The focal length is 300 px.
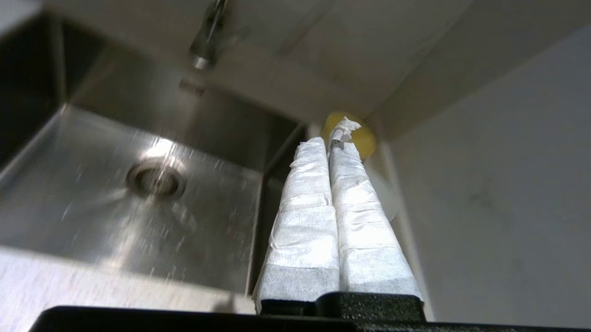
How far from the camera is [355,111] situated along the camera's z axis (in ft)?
2.428

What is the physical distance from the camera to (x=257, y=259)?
62.6 centimetres

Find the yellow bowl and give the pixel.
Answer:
(364, 136)
